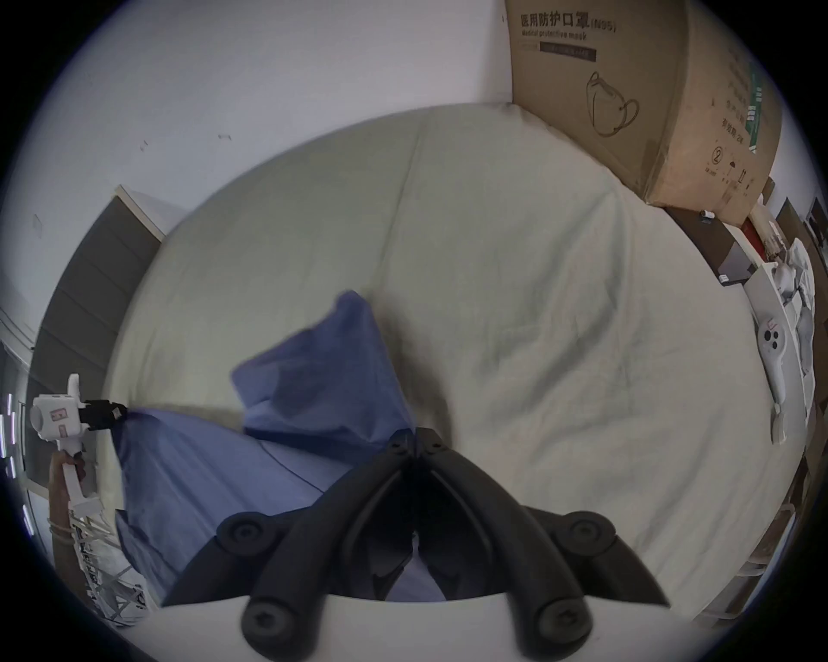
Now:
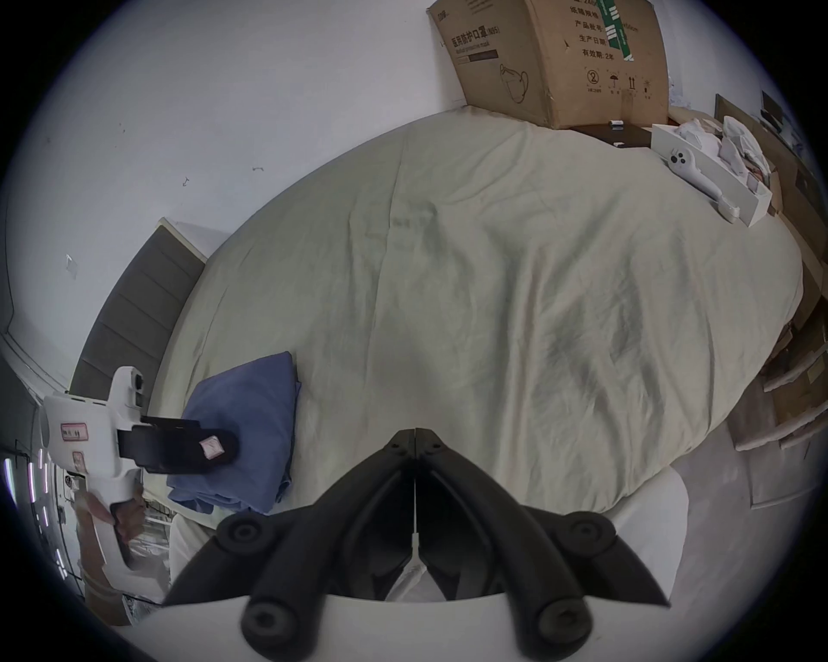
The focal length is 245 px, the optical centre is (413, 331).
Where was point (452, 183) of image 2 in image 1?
[496, 313]
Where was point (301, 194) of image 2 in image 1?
[261, 190]
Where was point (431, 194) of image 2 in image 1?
[451, 338]
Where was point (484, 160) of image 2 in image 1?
[559, 257]
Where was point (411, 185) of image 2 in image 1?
[413, 277]
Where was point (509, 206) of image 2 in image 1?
[584, 450]
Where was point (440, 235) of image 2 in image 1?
hidden
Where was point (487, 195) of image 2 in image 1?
[558, 396]
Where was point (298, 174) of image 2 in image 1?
[273, 149]
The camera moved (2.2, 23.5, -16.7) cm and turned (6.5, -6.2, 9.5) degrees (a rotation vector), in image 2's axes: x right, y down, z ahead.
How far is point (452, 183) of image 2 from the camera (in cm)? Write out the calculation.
In image 1: (496, 313)
Lens distortion: too large to triangulate
Depth ≈ 34.9 cm
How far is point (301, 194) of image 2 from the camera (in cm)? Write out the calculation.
In image 1: (261, 190)
Lens distortion: too large to triangulate
Depth ≈ 67.2 cm
